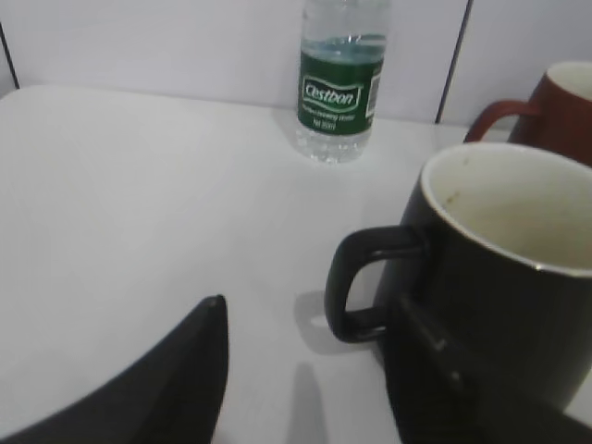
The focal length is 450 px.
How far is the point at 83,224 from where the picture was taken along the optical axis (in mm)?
270

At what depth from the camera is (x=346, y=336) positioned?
0.184 meters

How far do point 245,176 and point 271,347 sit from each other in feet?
0.479

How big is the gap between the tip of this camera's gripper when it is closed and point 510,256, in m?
0.073

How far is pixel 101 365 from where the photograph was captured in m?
0.196

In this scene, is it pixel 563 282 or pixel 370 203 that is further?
pixel 370 203

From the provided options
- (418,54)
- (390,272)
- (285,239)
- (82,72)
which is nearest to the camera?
(390,272)

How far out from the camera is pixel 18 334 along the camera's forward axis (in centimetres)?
20.7

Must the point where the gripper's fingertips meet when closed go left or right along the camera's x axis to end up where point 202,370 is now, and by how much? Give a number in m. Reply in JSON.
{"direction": "left", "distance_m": 0.022}

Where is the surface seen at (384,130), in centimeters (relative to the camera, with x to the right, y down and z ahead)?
(7.7, -6.6, 39.8)

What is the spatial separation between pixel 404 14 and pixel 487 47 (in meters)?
0.074

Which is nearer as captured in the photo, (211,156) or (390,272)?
(390,272)

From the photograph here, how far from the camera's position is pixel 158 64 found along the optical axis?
1.346ft

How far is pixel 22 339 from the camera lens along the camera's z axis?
20.5 cm

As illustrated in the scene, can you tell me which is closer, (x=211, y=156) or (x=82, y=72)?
(x=211, y=156)

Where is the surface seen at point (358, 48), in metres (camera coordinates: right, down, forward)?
(0.041, -0.103, 0.300)

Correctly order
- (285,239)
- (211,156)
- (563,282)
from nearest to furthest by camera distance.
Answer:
(563,282)
(285,239)
(211,156)

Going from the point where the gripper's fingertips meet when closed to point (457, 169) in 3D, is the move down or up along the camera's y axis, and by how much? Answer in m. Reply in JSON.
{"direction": "up", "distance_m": 0.052}

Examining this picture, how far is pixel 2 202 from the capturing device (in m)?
0.282

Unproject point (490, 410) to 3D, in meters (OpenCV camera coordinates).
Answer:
(0.029, 0.031, 0.069)

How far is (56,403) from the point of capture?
182 millimetres

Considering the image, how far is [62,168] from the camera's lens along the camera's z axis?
1.038 ft

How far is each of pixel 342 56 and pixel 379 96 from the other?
116mm

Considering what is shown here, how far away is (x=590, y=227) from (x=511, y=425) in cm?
14.8

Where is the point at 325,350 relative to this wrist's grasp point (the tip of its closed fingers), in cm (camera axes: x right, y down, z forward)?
(1.1, 3.1, 9.0)

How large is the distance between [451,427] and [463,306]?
98 millimetres
